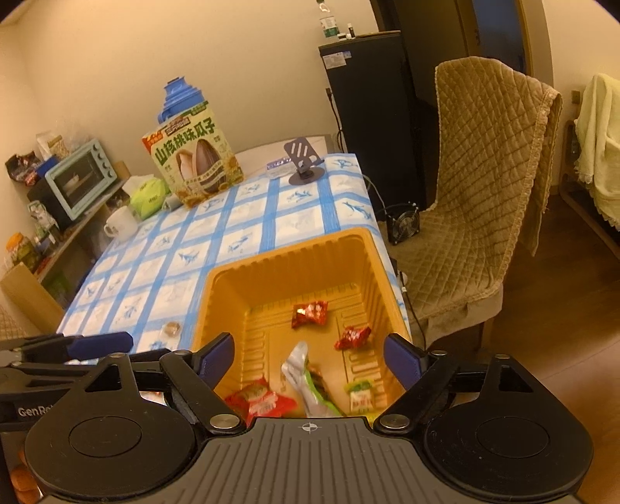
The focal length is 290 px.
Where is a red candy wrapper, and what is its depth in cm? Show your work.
Pixel: (313, 312)
Edges: (292, 316), (327, 312)
Span in pixels = sqrt((327 - 292)^2 + (316 - 312)^2) = 35 px
Physical span ≈ 4.2 cm
Distance = focal length * physical span / span in pixels = 290 * 4.2 / 35 = 34.8 cm
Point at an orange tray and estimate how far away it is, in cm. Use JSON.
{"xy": [250, 296], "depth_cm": 38.9}
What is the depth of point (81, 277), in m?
1.300
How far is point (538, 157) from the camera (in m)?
0.425
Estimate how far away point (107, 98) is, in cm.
108.1
